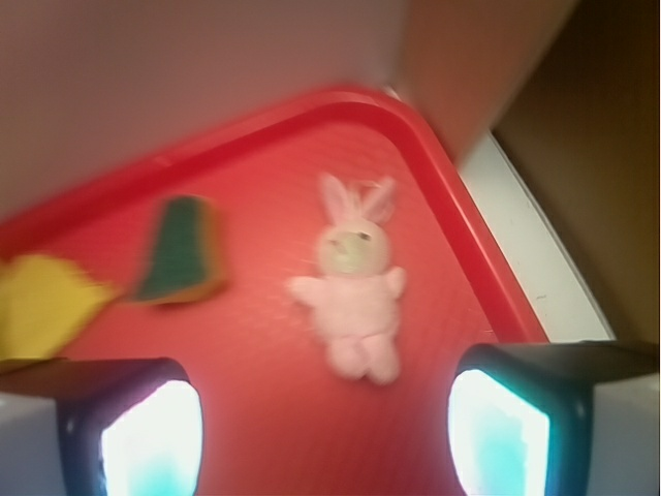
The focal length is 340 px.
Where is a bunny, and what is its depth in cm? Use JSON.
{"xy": [352, 302], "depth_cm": 15.5}
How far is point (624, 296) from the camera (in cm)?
16.6
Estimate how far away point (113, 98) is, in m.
0.163
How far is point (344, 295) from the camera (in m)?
0.156
